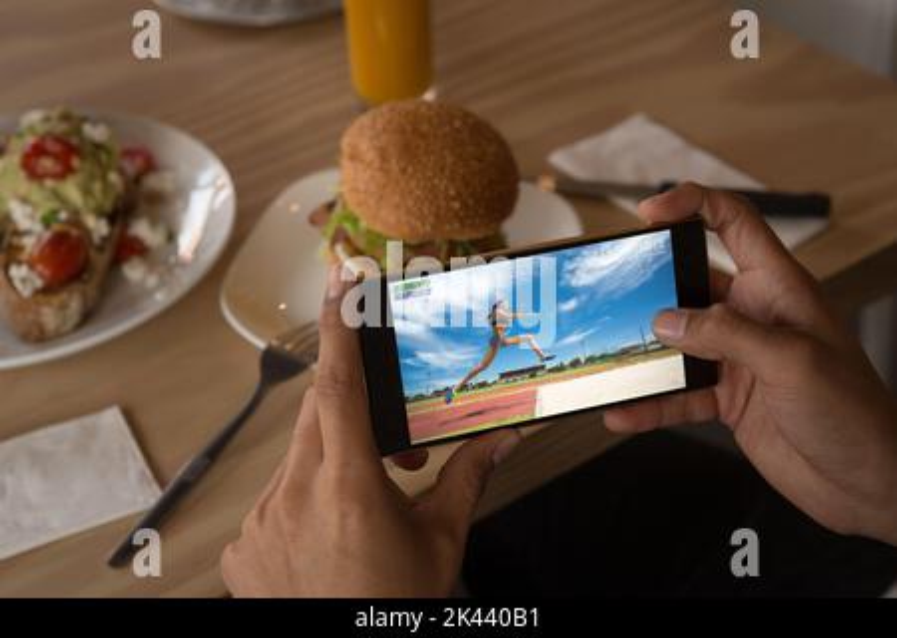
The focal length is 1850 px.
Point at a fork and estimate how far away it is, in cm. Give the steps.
Position in the image: (196, 467)
Endpoints: (112, 565), (315, 323)
Apparent size = √((315 − 112)² + (565 − 323)²) = 316 px
Actual size ≈ 17.3 cm
Distance from the camera = focal length × actual size / apparent size = 1850 × 17.3 / 316 = 101.3 cm
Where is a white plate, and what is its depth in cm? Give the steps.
Position in the image: (298, 258)
Endpoints: (226, 282), (565, 202)
Apparent size = √((565 − 226)² + (282 − 202)²) = 348 px
Actual size ≈ 20.4 cm
Distance from the camera = focal length × actual size / apparent size = 1850 × 20.4 / 348 = 108.4 cm
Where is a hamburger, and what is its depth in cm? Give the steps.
Position in the image: (419, 184)
Endpoints: (311, 214), (515, 162)
Apparent size = √((515 − 311)² + (214 − 162)²) = 211 px
Actual size ≈ 11.7 cm
Distance from the camera = focal length × actual size / apparent size = 1850 × 11.7 / 211 = 102.6 cm
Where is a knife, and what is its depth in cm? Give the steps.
Position in the image: (644, 190)
Endpoints: (537, 182), (830, 206)
Apparent size = √((830 − 537)² + (206 − 182)²) = 294 px
Actual size ≈ 17.3 cm
Distance from the camera = focal length × actual size / apparent size = 1850 × 17.3 / 294 = 108.9 cm
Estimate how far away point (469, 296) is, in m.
0.893
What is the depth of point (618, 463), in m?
1.105
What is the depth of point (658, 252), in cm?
89.8
